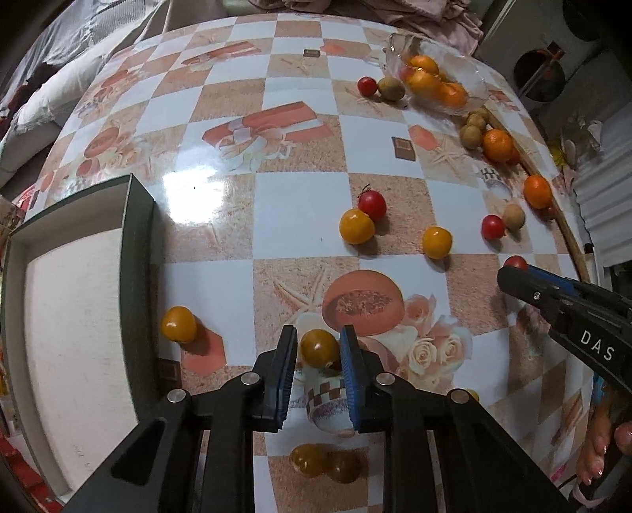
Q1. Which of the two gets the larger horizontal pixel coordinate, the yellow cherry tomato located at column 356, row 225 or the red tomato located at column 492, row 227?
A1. The red tomato

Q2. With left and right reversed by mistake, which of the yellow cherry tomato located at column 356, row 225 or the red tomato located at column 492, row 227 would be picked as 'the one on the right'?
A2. The yellow cherry tomato

